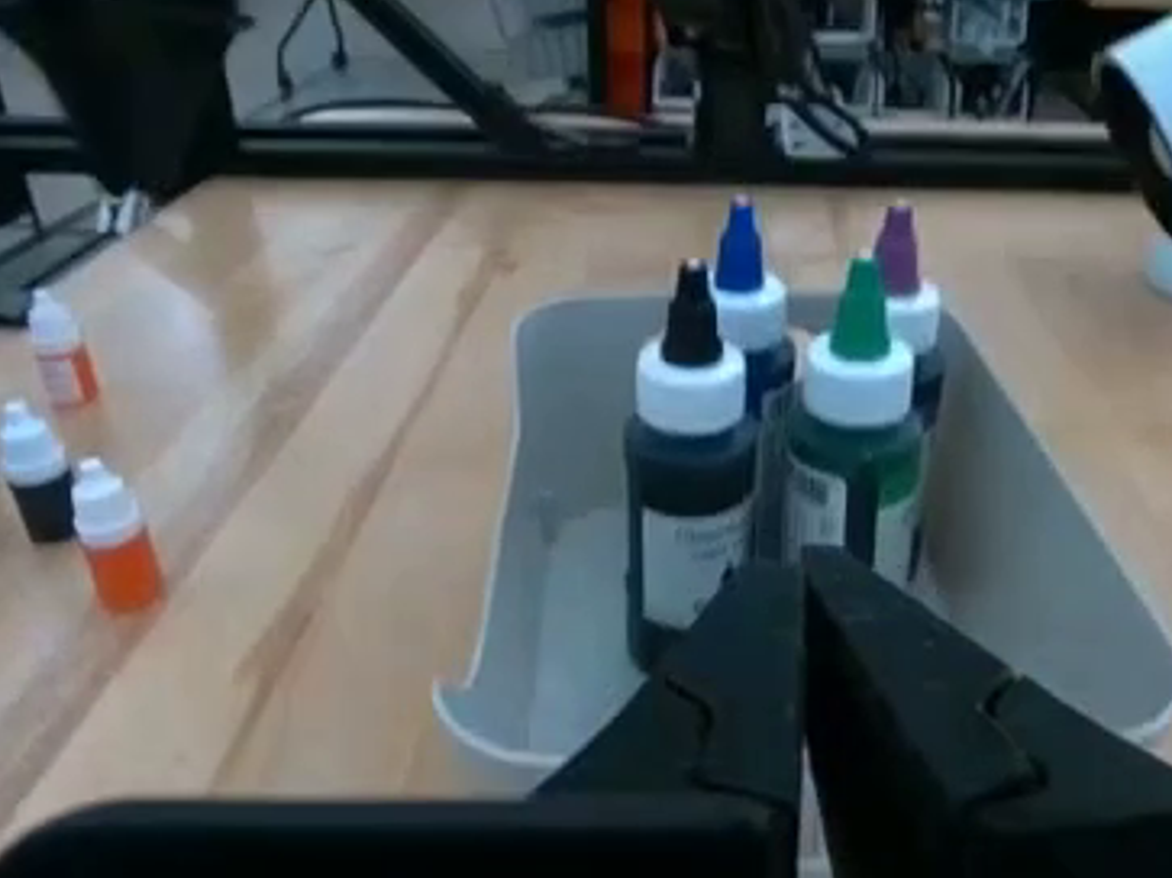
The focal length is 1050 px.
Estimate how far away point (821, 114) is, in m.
0.707
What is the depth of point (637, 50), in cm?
250.1
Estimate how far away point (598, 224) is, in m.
0.630
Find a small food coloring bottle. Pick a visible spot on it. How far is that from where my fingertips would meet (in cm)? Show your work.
Where the fingertips would meet: pixel (798, 585), depth ≈ 10.9 cm
Small food coloring bottle: pixel (114, 534), depth ≈ 31.4 cm
Ahead = object depth - fingertip depth = 31.4 - 10.9 = 20.5 cm
Right of the fingertips ≈ -18.6 cm
Down from the fingertips ≈ 2.0 cm
Distance = sqrt(ahead^2 + right^2 + down^2) = sqrt(20.5^2 + (-18.6)^2 + 2.0^2) = 27.8 cm
